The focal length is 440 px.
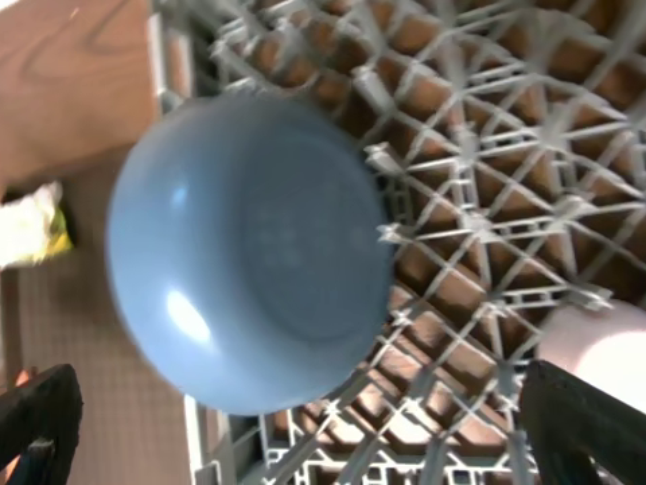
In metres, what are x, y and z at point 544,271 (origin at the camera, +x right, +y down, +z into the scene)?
(0.156, 0.020, 0.314)

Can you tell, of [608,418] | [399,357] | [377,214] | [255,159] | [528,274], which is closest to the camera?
[608,418]

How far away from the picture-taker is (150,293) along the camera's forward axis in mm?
197

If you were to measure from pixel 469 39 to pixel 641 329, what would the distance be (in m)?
0.233

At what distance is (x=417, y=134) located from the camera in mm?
354

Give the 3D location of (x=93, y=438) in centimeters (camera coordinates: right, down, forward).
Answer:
(-25.2, 21.5, 46.7)

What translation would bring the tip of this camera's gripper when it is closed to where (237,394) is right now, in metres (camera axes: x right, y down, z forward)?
(-0.039, 0.042, 0.123)

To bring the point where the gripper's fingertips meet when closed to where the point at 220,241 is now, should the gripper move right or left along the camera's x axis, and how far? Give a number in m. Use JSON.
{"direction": "left", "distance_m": 0.043}

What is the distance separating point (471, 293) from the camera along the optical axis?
338mm

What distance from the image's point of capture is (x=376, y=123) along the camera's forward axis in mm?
366

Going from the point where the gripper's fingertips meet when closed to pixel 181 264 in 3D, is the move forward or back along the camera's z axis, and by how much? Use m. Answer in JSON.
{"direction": "forward", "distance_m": 0.099}

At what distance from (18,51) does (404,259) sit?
1.819ft

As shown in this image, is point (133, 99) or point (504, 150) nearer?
point (504, 150)

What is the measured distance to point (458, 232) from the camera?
335mm

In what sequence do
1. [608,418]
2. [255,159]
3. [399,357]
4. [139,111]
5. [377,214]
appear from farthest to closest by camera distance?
[139,111] → [399,357] → [377,214] → [255,159] → [608,418]

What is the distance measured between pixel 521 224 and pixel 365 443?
7.98 inches

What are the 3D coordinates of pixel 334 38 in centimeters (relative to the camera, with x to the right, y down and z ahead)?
(1.0, -17.5, 37.4)

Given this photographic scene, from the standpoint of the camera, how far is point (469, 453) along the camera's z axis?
34.1 centimetres

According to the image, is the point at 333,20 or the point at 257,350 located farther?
the point at 333,20

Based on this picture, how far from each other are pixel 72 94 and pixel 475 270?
0.486m

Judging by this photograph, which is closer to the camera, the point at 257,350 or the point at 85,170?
the point at 257,350

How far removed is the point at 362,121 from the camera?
0.372 meters

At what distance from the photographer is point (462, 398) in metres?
0.333

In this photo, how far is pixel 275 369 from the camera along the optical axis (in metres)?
0.216

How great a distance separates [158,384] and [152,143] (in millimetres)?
307

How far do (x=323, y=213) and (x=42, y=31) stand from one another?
0.506m

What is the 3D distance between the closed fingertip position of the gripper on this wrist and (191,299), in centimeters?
11.4
